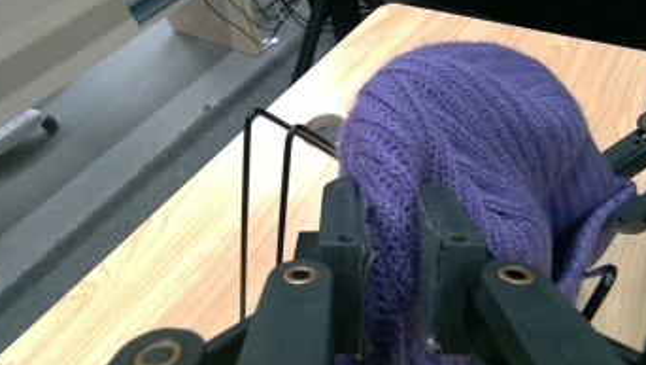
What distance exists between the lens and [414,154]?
10.6 cm

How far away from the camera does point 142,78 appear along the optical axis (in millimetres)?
1696

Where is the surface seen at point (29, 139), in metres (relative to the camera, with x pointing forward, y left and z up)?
(1.586, 1.102, 0.163)

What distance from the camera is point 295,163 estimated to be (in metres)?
0.413

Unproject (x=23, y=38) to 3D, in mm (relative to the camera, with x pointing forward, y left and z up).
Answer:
(1062, 749, 360)

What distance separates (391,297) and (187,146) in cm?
137.5

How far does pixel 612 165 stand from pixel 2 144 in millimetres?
1776

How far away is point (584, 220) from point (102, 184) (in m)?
1.427

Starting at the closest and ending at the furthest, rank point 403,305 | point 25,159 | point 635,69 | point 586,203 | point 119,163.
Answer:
point 403,305 → point 586,203 → point 635,69 → point 119,163 → point 25,159

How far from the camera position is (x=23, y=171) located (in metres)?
1.472

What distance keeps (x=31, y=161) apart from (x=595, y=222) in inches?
69.21

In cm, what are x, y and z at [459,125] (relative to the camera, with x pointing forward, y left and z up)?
(11.7, -4.0, 1.6)

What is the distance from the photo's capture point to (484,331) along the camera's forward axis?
6.9 cm

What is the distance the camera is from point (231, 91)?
151.7cm

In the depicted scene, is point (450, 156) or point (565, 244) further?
point (565, 244)

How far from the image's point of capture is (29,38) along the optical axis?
1071mm

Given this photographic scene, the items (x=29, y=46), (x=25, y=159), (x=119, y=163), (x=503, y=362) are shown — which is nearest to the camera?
(x=503, y=362)

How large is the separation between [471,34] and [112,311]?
0.480m

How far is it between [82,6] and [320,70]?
962 millimetres

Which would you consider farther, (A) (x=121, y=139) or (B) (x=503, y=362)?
(A) (x=121, y=139)

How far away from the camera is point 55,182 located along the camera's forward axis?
4.592 ft

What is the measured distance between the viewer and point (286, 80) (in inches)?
59.07

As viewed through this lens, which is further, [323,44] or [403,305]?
[323,44]
